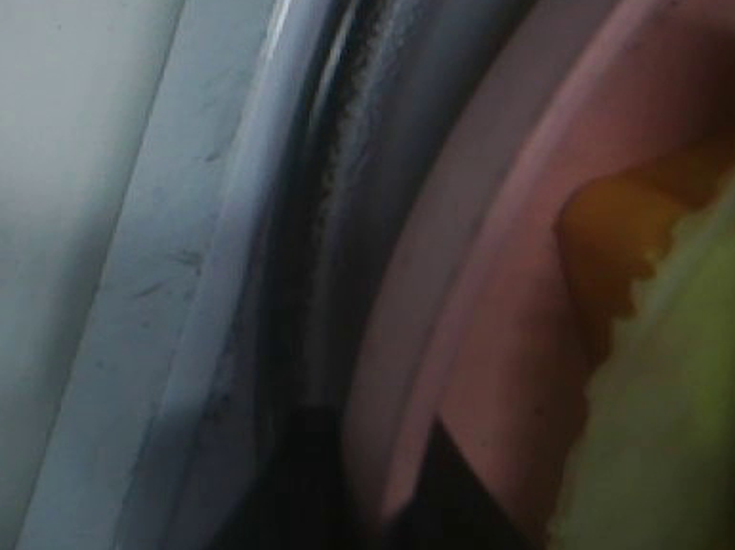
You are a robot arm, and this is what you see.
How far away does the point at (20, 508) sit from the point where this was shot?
It's roughly 176 mm from the lens.
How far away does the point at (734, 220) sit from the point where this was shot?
It's roughly 116 mm from the lens.
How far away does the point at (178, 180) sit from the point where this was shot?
It's roughly 142 mm from the lens.
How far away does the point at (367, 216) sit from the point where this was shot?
It's roughly 143 mm from the lens.
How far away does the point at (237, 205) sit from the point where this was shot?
It's roughly 136 mm from the lens.
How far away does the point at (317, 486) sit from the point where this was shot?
It's roughly 96 mm from the lens.
